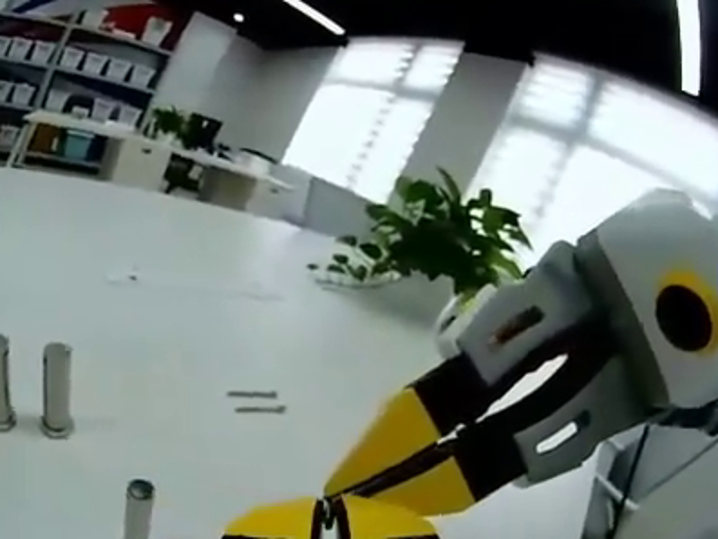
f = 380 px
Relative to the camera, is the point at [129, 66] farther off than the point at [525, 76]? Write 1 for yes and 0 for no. 1
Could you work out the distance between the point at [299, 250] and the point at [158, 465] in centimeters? 85.2
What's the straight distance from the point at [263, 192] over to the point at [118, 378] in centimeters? 316.9
